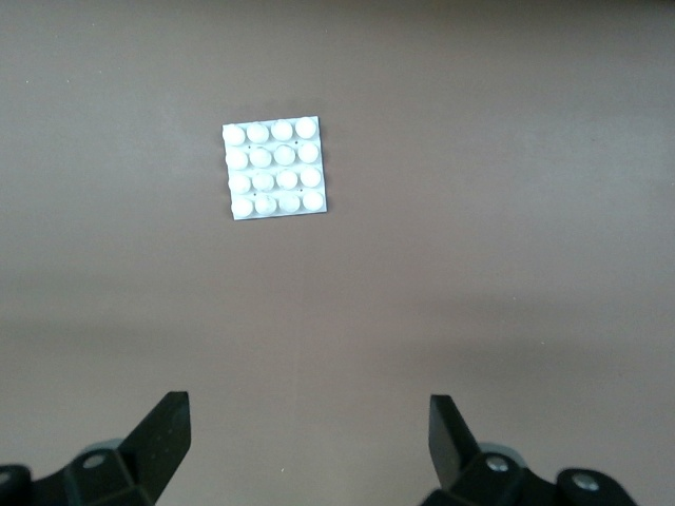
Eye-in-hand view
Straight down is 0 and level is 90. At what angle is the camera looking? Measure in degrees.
6 deg

